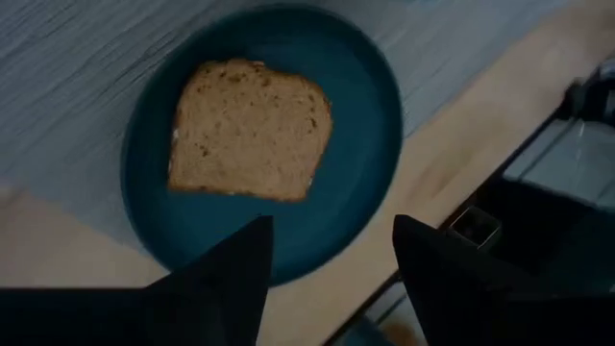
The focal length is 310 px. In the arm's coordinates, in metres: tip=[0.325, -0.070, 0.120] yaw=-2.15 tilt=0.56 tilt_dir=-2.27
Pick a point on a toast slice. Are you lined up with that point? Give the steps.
Toast slice: pixel (253, 126)
Where the gripper would land: (227, 142)
Gap right in the picture ≈ 0.018 m
Gap up in the picture ≈ 0.008 m
Picture right, in the arm's axes = (cos(yaw), sin(yaw)) = (cos(-2.15), sin(-2.15)) = (-0.547, -0.837)
Picture up, in the arm's axes = (-sin(yaw), cos(yaw)) = (0.837, -0.547)
Move = gap right * picture right + gap up * picture up = 0.018 * (-0.547, -0.837) + 0.008 * (0.837, -0.547) = (-0.003, -0.019) m
Target = tip + move = (0.325, -0.070) + (-0.003, -0.019) = (0.322, -0.089) m
Distance to move = sqrt((-0.003)^2 + (-0.019)^2) = 0.019 m
Lined up (within 0.02 m)? 0.019 < 0.02, so yes
